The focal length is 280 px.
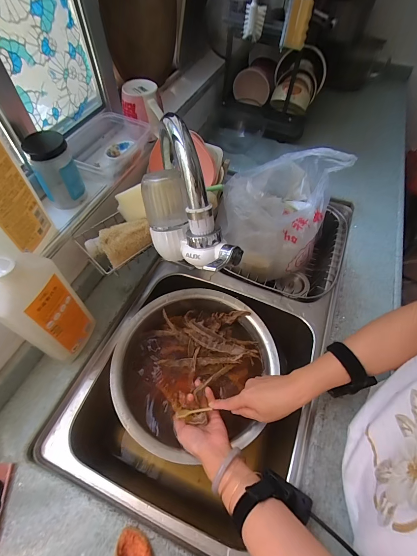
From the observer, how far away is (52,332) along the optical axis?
39.4cm

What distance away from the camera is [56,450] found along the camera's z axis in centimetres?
42.9

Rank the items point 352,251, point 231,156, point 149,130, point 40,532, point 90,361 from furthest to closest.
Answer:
point 231,156, point 352,251, point 149,130, point 90,361, point 40,532

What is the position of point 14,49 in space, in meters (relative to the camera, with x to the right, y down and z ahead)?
(-0.285, -0.336, 0.407)

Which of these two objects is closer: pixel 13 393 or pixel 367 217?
pixel 13 393

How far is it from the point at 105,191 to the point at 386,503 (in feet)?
1.975

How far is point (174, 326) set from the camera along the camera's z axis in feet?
1.870

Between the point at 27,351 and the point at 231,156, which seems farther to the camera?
the point at 231,156

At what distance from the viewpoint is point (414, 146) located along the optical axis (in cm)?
118.4

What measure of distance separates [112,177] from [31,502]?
523 millimetres

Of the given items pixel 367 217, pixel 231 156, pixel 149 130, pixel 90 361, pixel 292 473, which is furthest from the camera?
pixel 231 156

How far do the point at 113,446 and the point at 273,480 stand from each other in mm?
339

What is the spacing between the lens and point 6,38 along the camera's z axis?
393mm

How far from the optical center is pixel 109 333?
0.523 m

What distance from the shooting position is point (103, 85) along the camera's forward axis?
0.588 metres

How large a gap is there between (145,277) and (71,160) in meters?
0.262

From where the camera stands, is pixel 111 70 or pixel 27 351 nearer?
pixel 27 351

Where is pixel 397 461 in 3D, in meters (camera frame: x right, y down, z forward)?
(0.194, 0.189, 0.284)

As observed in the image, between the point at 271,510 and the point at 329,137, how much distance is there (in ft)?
3.887

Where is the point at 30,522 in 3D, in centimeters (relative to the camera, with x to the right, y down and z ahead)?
(-23.4, 32.2, 36.4)

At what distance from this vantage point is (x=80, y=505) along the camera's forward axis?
37.2 centimetres

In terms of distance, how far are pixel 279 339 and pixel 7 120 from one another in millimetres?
619

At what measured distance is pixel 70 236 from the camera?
19.06 inches
